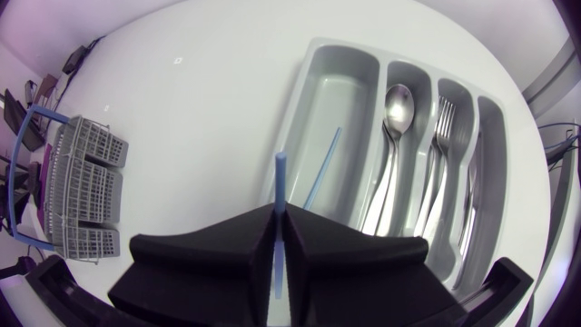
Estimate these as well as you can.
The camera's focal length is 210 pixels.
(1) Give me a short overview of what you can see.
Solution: A grey cutlery tray with metal spoons, forks and other cutlery sits on a white table with a curved edge. One thin blue stick lies in the tray's wide compartment, and another is between my black gripper jaws. A grey basket with a blue handle stands on the left, with some clutter beyond the table.
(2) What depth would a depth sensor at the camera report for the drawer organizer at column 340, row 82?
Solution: 25.5 centimetres
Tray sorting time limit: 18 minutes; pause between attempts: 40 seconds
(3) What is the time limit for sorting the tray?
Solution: 18 minutes
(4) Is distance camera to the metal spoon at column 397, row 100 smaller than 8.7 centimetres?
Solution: no
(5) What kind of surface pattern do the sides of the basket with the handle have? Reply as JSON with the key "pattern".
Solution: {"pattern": "grid of small openings"}
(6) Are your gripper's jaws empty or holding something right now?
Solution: Holding something
